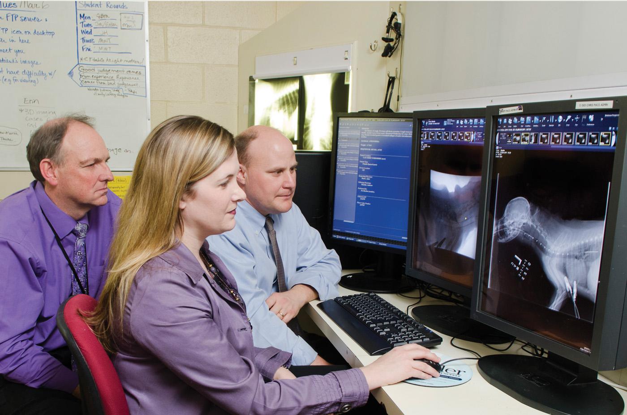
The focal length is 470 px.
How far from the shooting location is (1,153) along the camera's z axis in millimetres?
2604

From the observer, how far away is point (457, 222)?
129 centimetres

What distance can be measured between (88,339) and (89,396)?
11 cm

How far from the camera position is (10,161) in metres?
2.62

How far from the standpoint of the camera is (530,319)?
99 centimetres

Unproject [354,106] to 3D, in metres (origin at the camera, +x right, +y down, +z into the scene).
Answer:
(0.20, -0.50, 2.30)

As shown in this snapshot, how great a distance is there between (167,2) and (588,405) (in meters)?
2.89

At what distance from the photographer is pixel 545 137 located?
3.14 feet

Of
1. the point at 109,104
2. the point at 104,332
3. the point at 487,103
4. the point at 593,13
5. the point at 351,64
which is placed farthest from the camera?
the point at 109,104

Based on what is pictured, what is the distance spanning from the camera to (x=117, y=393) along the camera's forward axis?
90cm

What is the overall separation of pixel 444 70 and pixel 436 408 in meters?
1.27

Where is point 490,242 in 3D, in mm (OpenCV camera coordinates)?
(409, 81, 1081)

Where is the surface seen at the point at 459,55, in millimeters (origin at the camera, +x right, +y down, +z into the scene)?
(526, -550, 1684)

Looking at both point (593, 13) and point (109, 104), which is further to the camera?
point (109, 104)

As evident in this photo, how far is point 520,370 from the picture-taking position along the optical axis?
1.03 m

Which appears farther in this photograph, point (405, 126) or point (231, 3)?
point (231, 3)

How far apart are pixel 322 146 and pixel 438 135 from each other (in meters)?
1.16

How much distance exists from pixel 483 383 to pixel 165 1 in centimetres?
275

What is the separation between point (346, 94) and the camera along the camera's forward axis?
232 centimetres

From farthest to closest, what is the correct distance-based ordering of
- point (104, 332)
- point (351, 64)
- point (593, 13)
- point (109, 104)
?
1. point (109, 104)
2. point (351, 64)
3. point (593, 13)
4. point (104, 332)

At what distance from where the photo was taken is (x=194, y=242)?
106 cm

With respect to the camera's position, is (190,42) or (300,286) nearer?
(300,286)

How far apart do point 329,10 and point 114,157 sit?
148cm
